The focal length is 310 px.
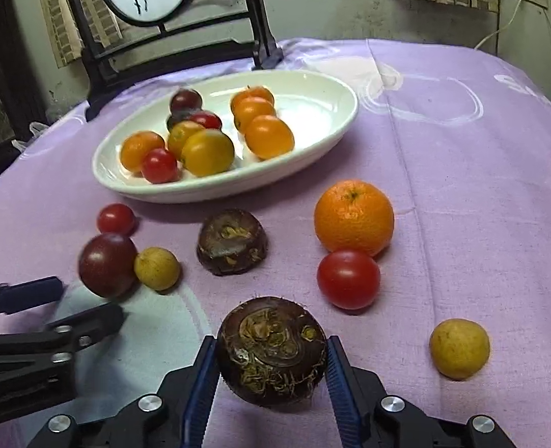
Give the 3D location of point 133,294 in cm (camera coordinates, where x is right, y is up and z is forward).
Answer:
(-9.0, -4.2, 18.1)

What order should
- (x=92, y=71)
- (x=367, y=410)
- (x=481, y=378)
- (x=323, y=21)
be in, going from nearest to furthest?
1. (x=367, y=410)
2. (x=481, y=378)
3. (x=92, y=71)
4. (x=323, y=21)

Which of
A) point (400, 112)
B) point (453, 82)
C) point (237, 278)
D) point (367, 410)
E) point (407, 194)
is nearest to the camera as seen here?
point (367, 410)

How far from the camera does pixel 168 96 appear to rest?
0.361m

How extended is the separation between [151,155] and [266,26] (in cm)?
34.0

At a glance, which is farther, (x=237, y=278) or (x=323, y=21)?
(x=323, y=21)

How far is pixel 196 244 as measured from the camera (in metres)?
0.202

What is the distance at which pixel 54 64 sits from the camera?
1.134 metres

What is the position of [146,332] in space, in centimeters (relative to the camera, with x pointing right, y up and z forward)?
(-7.3, -6.0, 15.9)

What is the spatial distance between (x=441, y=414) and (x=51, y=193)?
1.381 feet

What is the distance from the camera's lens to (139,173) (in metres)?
0.269

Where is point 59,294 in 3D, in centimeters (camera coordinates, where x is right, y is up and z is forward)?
(-15.9, -4.7, 18.7)

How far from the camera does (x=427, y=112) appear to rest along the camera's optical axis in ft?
0.924

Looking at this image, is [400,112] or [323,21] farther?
[323,21]

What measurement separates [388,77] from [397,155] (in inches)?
7.16

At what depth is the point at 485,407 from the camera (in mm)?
98

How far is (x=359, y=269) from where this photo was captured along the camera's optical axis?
5.53 inches

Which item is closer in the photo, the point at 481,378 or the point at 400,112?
the point at 481,378

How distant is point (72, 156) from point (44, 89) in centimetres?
143.0

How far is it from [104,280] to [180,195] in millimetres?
73

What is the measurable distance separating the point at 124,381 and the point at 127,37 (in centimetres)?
135.4

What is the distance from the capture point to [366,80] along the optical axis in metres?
0.352

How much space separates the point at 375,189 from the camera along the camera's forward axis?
16.8cm
